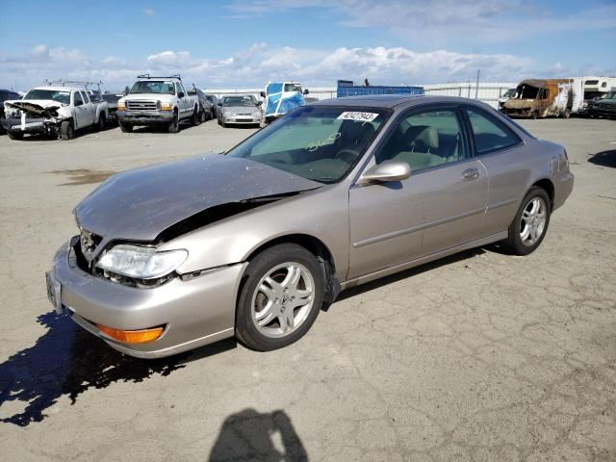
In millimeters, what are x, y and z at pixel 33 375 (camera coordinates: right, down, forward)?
(-1616, 852, 2898)

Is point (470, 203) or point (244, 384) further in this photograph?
point (470, 203)

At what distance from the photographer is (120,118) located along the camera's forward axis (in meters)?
18.3

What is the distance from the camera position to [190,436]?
2410mm

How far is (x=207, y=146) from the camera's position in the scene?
1463cm

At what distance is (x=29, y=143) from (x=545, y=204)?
16062 mm

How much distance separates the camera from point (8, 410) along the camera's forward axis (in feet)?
8.52

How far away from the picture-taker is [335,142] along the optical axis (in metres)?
3.78

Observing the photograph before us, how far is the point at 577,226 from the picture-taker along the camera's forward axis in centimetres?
592

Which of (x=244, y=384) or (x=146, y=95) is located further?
(x=146, y=95)

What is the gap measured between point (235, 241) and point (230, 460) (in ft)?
3.71

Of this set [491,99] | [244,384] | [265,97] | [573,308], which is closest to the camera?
[244,384]

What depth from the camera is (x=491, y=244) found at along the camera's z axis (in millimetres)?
5180

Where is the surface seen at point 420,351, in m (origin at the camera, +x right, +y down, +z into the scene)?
(0.72, 0.77, 3.16)

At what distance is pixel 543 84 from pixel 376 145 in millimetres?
29007

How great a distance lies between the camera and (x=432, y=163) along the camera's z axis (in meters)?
3.88

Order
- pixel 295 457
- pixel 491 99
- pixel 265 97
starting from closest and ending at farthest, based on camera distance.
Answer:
pixel 295 457 → pixel 265 97 → pixel 491 99

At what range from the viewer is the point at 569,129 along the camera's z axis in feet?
70.4

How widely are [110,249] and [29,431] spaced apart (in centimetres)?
99

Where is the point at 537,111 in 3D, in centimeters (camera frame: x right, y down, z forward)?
(1308, -683, 2808)

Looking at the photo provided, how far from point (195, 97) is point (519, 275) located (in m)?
20.5

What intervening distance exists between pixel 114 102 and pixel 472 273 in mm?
23881

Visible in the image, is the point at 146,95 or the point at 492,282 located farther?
the point at 146,95
